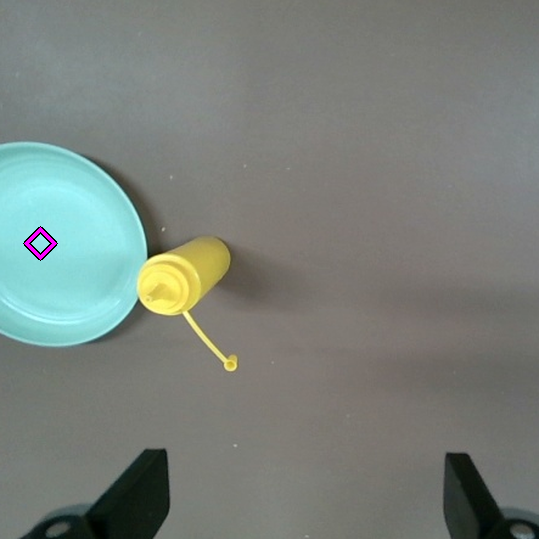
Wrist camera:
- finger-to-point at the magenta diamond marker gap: 43.5 centimetres.
